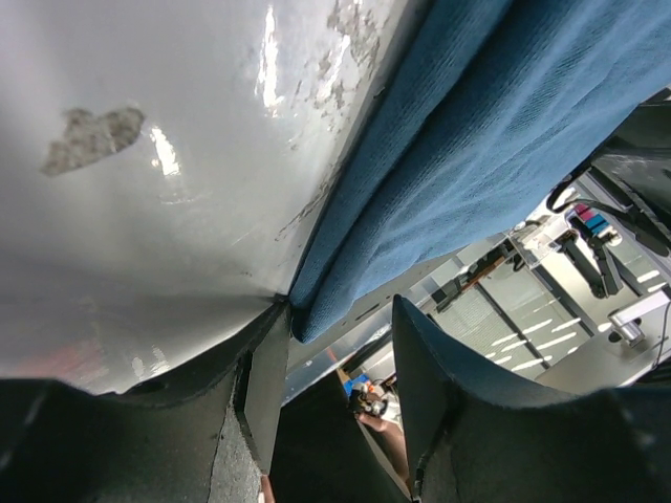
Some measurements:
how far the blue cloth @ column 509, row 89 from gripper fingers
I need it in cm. 9.8
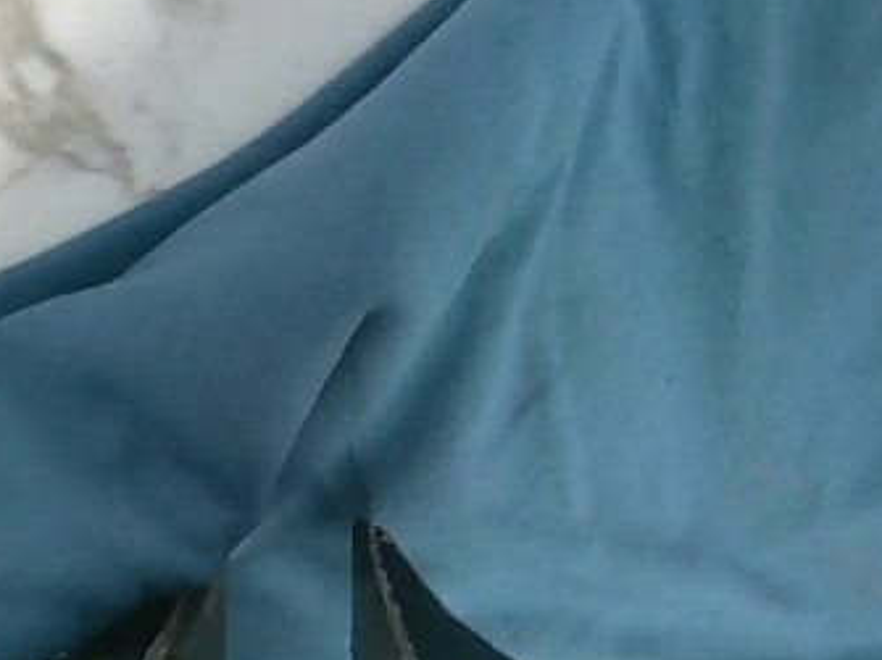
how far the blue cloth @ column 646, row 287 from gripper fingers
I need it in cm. 6.9
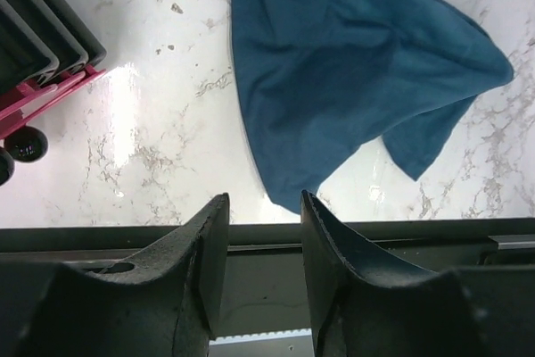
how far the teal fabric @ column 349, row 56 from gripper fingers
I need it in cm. 22.1
